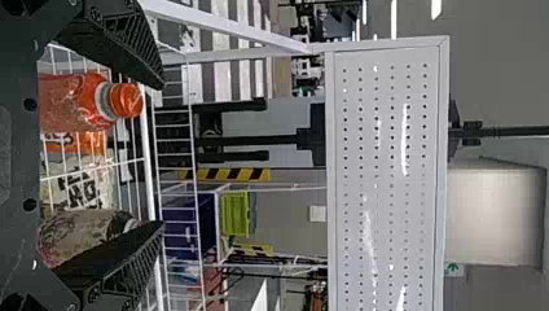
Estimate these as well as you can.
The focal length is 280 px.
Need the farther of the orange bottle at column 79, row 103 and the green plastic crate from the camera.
The farther one is the green plastic crate.
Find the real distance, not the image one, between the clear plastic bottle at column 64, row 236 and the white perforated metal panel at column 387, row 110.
That's roughly 47.3 centimetres.
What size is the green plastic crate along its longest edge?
I'd put the green plastic crate at 28.9 centimetres.
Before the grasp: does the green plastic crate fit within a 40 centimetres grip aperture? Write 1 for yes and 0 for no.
1
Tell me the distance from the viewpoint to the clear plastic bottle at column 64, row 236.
The clear plastic bottle at column 64, row 236 sits about 30.8 centimetres away.
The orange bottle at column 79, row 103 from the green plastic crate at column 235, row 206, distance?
They're about 174.8 centimetres apart.
